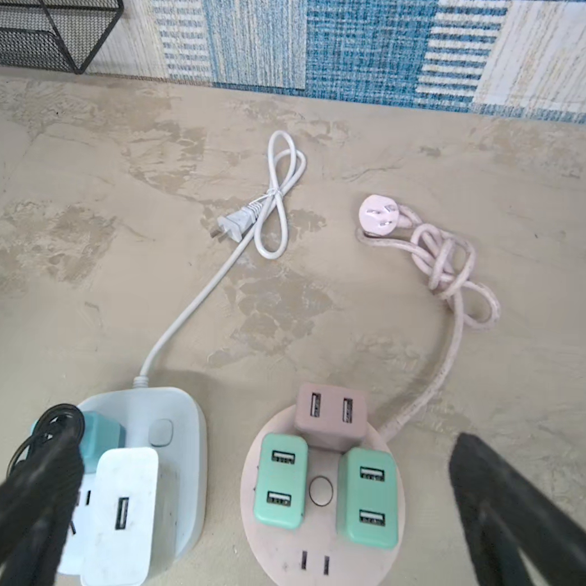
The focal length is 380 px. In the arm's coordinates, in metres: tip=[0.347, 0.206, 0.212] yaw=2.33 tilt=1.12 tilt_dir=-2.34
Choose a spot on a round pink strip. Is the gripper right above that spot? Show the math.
Round pink strip: pixel (317, 562)
Going straight down, the gripper lands at: (283, 509)
Error right in the picture ≈ 0.017 m
Error up in the picture ≈ -0.020 m
Picture right, in the arm's axes = (cos(yaw), sin(yaw)) = (cos(2.33), sin(2.33)) = (-0.688, 0.725)
Picture up, in the arm's axes = (-sin(yaw), cos(yaw)) = (-0.725, -0.688)
Move = error right × picture right + error up × picture up = 0.017 × (-0.688, 0.725) + (-0.020) × (-0.725, -0.688) = (0.003, 0.026) m
Goal = tip + move = (0.347, 0.206) + (0.003, 0.026) = (0.350, 0.232) m
Length of the move = √(0.003² + 0.026²) = 0.026 m
Lined up (within 0.02 m)? 0.026 ≥ 0.02, so no
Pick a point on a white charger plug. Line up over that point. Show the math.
White charger plug: pixel (122, 516)
Going straight down, the gripper lands at: (283, 509)
Error right in the picture ≈ -0.079 m
Error up in the picture ≈ -0.002 m
Picture right, in the arm's axes = (cos(yaw), sin(yaw)) = (cos(2.33), sin(2.33)) = (-0.688, 0.725)
Picture up, in the arm's axes = (-sin(yaw), cos(yaw)) = (-0.725, -0.688)
Move = error right × picture right + error up × picture up = -0.079 × (-0.688, 0.725) + (-0.002) × (-0.725, -0.688) = (0.056, -0.056) m
Goal = tip + move = (0.347, 0.206) + (0.056, -0.056) = (0.403, 0.150) m
Length of the move = √(0.056² + (-0.056)²) = 0.079 m
Lined up already (within 0.02 m)? 0.079 ≥ 0.02, so no
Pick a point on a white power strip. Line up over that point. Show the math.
White power strip: pixel (178, 440)
Going straight down, the gripper lands at: (283, 509)
Error right in the picture ≈ -0.071 m
Error up in the picture ≈ 0.041 m
Picture right, in the arm's axes = (cos(yaw), sin(yaw)) = (cos(2.33), sin(2.33)) = (-0.688, 0.725)
Picture up, in the arm's axes = (-sin(yaw), cos(yaw)) = (-0.725, -0.688)
Move = error right × picture right + error up × picture up = -0.071 × (-0.688, 0.725) + 0.041 × (-0.725, -0.688) = (0.019, -0.080) m
Goal = tip + move = (0.347, 0.206) + (0.019, -0.080) = (0.366, 0.126) m
Length of the move = √(0.019² + (-0.080)²) = 0.082 m
Lined up already (within 0.02 m)? 0.082 ≥ 0.02, so no
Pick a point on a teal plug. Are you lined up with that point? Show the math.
Teal plug: pixel (98, 434)
Going straight down, the gripper lands at: (283, 509)
Error right in the picture ≈ -0.107 m
Error up in the picture ≈ 0.037 m
Picture right, in the arm's axes = (cos(yaw), sin(yaw)) = (cos(2.33), sin(2.33)) = (-0.688, 0.725)
Picture up, in the arm's axes = (-sin(yaw), cos(yaw)) = (-0.725, -0.688)
Move = error right × picture right + error up × picture up = -0.107 × (-0.688, 0.725) + 0.037 × (-0.725, -0.688) = (0.047, -0.103) m
Goal = tip + move = (0.347, 0.206) + (0.047, -0.103) = (0.394, 0.103) m
Length of the move = √(0.047² + (-0.103)²) = 0.113 m
Lined up (within 0.02 m)? 0.113 ≥ 0.02, so no
